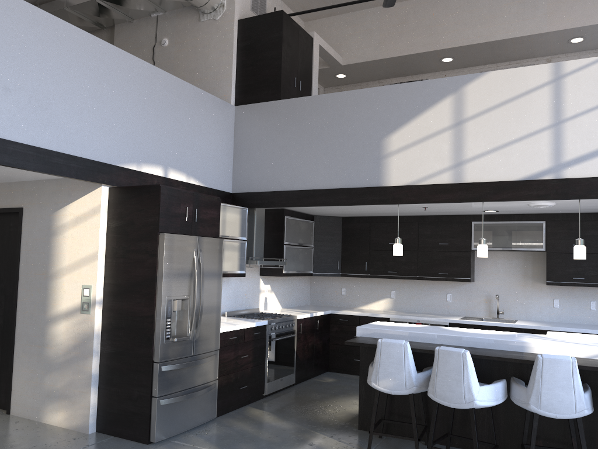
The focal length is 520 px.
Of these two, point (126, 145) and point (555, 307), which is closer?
point (126, 145)

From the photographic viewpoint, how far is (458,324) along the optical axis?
669 centimetres

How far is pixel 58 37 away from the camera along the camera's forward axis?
4250 millimetres

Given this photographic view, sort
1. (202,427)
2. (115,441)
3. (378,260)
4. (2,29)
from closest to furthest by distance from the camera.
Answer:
(2,29) < (115,441) < (202,427) < (378,260)

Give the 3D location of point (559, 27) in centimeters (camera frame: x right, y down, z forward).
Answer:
(332, -260, 659)

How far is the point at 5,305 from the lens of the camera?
207 inches

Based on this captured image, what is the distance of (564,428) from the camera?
13.5ft

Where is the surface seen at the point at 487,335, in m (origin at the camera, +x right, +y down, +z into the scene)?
(1.67, 0.91, 4.57)

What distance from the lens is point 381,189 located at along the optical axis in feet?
18.1

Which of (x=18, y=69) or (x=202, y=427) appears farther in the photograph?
(x=202, y=427)

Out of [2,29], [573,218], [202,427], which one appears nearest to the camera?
[2,29]

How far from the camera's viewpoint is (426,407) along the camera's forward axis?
462cm

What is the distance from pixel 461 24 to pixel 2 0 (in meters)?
5.67

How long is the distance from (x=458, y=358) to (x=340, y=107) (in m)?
3.15

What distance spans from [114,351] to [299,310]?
319 centimetres

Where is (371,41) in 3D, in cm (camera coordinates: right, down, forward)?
(108, -287, 777)

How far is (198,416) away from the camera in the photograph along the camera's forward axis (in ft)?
15.7

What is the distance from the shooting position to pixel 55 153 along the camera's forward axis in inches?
165

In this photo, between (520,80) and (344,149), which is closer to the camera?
(520,80)

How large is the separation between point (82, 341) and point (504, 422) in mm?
3725

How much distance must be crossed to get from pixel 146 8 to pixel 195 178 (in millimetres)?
2832

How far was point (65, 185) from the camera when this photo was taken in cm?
489

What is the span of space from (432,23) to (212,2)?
3102 mm
